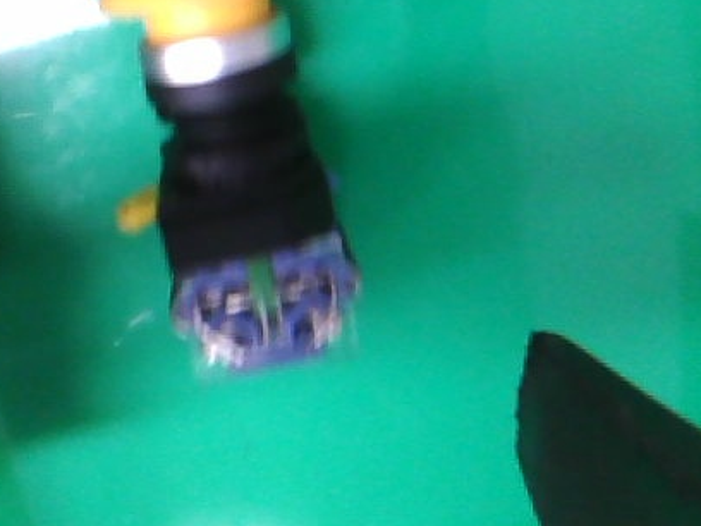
<question>Gripper-to-glossy green tray seen at (545,7) alignment offset, please. I need it in cm.</question>
<answer>6.2 cm to the right, then 4.2 cm up</answer>
<question>If the hand keeps moving straight where it points, how far until the fingertips are level with the glossy green tray seen at (545,7)? I need it in cm.</question>
<answer>approx. 8.2 cm</answer>
